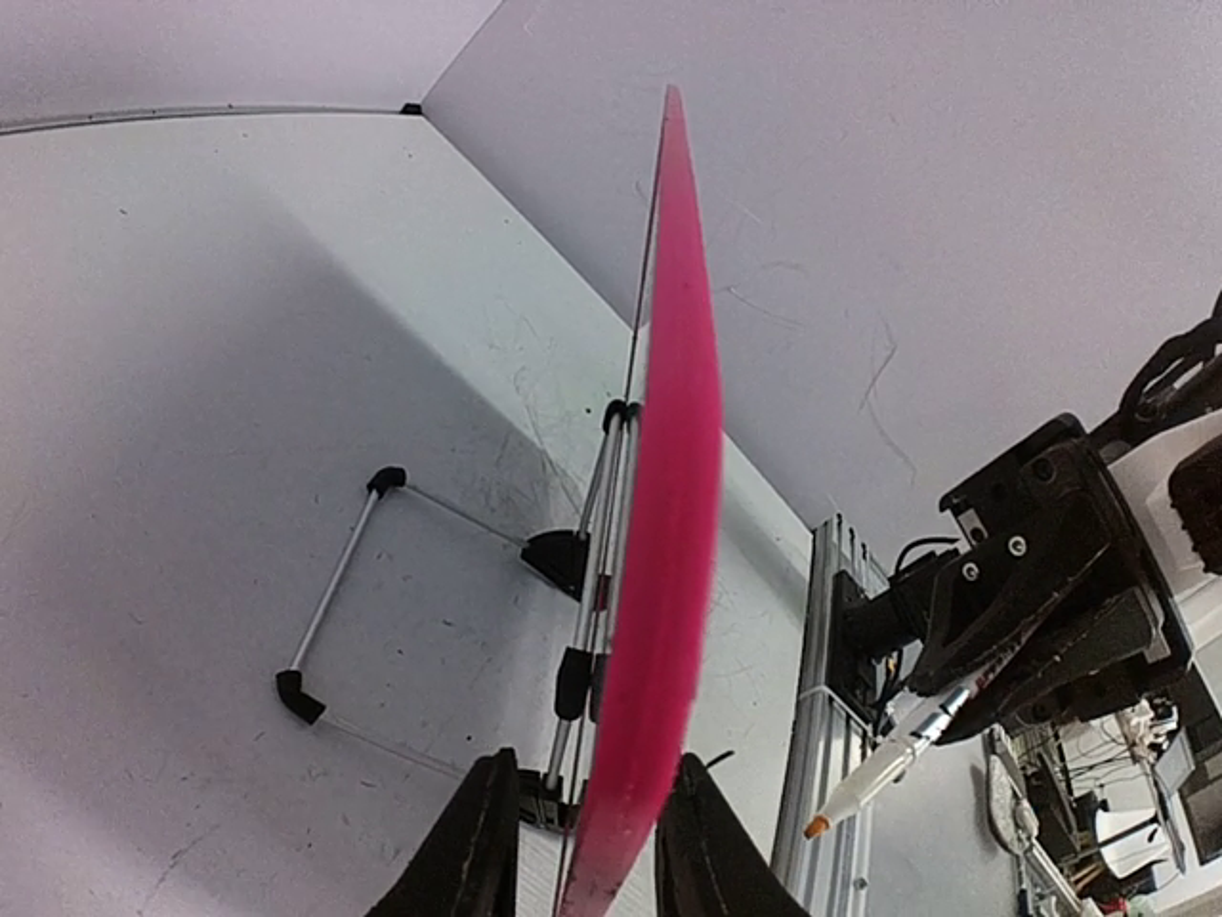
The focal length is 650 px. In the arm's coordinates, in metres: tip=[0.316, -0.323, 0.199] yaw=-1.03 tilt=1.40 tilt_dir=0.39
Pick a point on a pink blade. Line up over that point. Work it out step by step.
Pink blade: at (673, 526)
Spot straight below the gripper: (267, 889)
Error right in the image ≈ -0.039 m (as if seen from straight overhead; perspective puts the point's pixel right of the landing spot)
Error up in the image ≈ -0.009 m (as if seen from straight overhead; perspective puts the point's pixel above the landing spot)
Image right, in the arm's axes = (cos(yaw), sin(yaw)) = (cos(-1.03), sin(-1.03)) = (0.515, -0.857)
Image up, in the arm's axes = (-sin(yaw), cos(yaw)) = (0.857, 0.515)
Move = error right * image right + error up * image up = -0.039 * (0.515, -0.857) + (-0.009) * (0.857, 0.515) = (-0.028, 0.029) m
Goal = tip + move = (0.316, -0.323) + (-0.028, 0.029) = (0.288, -0.294) m
Distance to move = sqrt((-0.028)^2 + 0.029^2) = 0.040 m
Lined up to begin with (within 0.02 m)? 0.040 >= 0.02, so no
